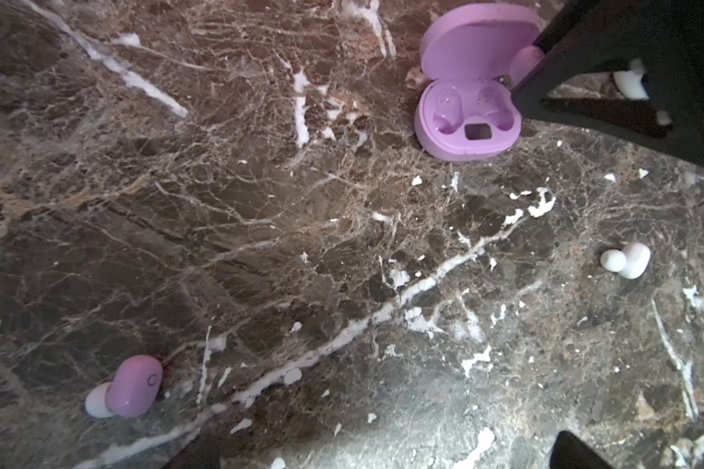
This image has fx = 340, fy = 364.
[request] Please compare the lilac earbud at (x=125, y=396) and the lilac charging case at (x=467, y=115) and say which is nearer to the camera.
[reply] The lilac earbud
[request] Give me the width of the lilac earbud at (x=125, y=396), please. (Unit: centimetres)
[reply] 1.7 centimetres
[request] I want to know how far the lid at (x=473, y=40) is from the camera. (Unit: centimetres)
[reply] 15.6 centimetres
